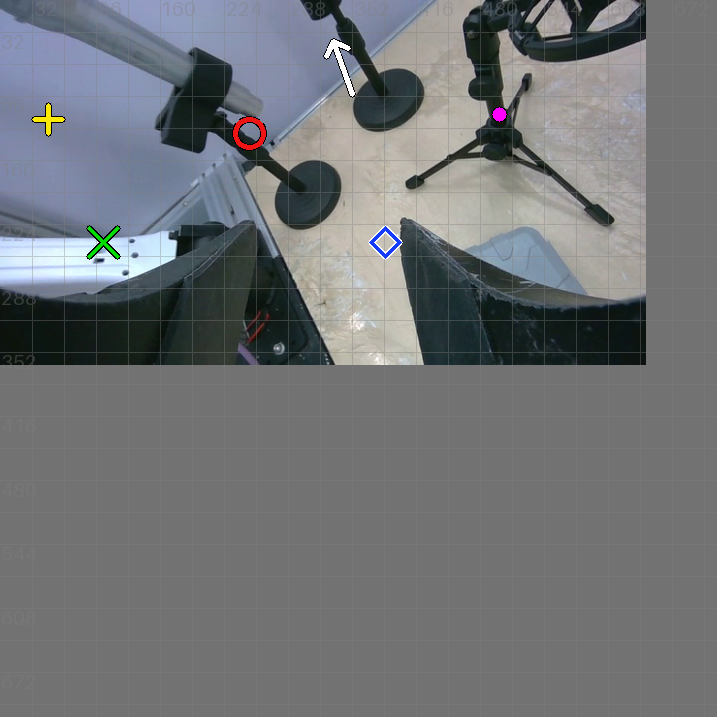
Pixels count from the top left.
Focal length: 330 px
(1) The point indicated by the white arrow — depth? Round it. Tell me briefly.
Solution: 59 centimetres.
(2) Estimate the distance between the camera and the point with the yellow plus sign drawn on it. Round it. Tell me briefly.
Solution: 47 centimetres from the camera.
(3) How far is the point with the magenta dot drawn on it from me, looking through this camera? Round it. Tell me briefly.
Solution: About 30 centimetres from the camera.
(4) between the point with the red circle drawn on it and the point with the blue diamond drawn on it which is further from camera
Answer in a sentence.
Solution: The point with the red circle drawn on it.
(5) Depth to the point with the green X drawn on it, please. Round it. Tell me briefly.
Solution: Estimated at 32 centimetres.
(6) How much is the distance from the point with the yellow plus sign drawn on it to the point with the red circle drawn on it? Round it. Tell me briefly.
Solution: Just about 30 centimetres.
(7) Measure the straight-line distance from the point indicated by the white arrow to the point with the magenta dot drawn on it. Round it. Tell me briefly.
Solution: Just about 38 centimetres.
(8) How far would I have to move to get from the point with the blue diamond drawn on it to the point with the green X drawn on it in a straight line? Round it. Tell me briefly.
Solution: Best guess: 30 centimetres.
